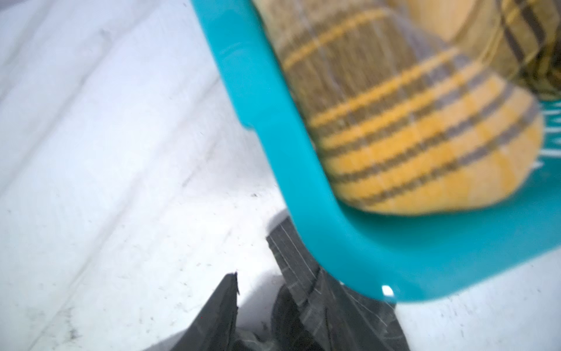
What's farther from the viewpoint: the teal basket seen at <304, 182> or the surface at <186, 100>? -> surface at <186, 100>
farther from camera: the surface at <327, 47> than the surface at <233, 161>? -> no
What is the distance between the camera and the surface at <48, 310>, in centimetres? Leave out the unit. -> 15.9
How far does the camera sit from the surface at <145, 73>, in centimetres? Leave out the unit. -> 16.4
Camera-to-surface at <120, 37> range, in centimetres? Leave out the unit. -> 16.5
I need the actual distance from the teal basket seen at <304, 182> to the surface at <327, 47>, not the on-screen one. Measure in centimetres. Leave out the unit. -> 3.4
